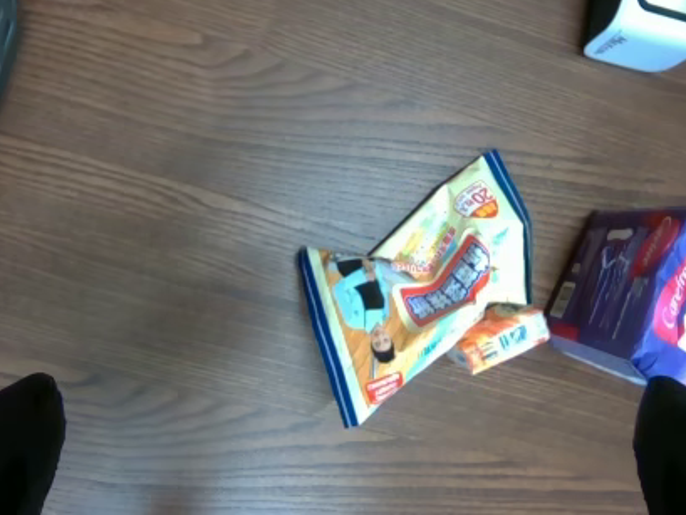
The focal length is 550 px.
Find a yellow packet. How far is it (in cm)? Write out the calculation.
Position in the image: (396, 299)
Endpoints: (319, 343), (531, 231)
Apparent size = √((531 − 319)² + (343 − 231)²) = 240 px
Actual size ≈ 19.9 cm
Distance from the camera = focal length × actual size / apparent size = 550 × 19.9 / 240 = 45.6 cm
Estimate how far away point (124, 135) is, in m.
0.435
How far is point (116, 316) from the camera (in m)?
0.428
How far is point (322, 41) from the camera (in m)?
0.466
